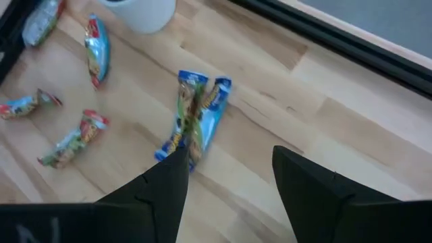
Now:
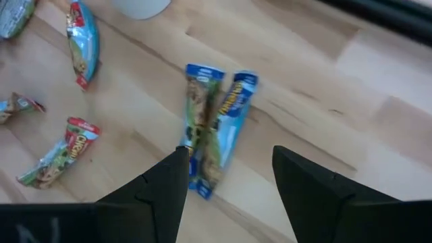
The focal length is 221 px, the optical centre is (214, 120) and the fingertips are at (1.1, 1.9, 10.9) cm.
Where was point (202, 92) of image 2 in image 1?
[190, 92]
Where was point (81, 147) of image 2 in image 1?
[92, 134]
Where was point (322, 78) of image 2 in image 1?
[281, 83]
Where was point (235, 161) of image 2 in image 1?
[214, 145]
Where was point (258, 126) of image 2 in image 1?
[233, 118]
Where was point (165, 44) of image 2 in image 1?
[164, 54]
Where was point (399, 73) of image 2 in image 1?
[336, 81]
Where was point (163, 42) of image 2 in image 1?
[162, 52]
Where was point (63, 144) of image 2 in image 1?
[77, 132]
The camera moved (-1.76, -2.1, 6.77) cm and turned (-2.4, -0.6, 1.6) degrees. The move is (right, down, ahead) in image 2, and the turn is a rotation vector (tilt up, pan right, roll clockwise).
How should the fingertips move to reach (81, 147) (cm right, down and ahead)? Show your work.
Match in image 1: (92, 134)
Lens distortion: small
With the camera's turn undone = (92, 134) rotated by (2.4, 0.6, -1.6) degrees = (96, 128)
Shift in y = 128 - 147 = -19 px
Pixels from centre = 128 - 120 = 8 px
Depth = (focal length * move down - pixels from centre * move ahead) / shift = (221 * (-2.1) - 8 * 6.77) / (-19) = (-464.1 - 54.16) / (-19) = -518.26 / (-19) = 27.3 cm
Right of the camera: about -16.6 cm
Down from the camera: about 3.3 cm
From the fingertips = (right, down, depth) - fingertips = (-16.6, 3.3, 27.3) - (1.1, 1.9, 10.9) = (-17.7, 1.4, 16.4) cm
Between the fingers? no
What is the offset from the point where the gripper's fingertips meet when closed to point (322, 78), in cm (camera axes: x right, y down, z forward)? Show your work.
Match in image 1: (281, 83)
Lens distortion: small
With the camera's turn undone = (281, 83) rotated by (2.4, 0.6, -1.6) degrees = (283, 71)
Shift in x = 283 - 322 = -39 px
Pixels from centre = 283 - 214 = 69 px
Depth = (focal length * move right - pixels from centre * move ahead) / shift = (221 * (-1.76) - 69 * 6.77) / (-39) = (-388.96 - 467.13) / (-39) = -856.09 / (-39) = 22.0 cm
Right of the camera = (x - centre x) * depth / focal length = (322 - 214) * 22.0 / 221 = 10.8 cm
Down from the camera = (y - centre y) * depth / focal length = (78 - 120) * 22.0 / 221 = -4.2 cm
From the fingertips = (right, down, depth) - fingertips = (10.8, -4.2, 22.0) - (1.1, 1.9, 10.9) = (9.7, -6.1, 11.1) cm
Between the fingers? no
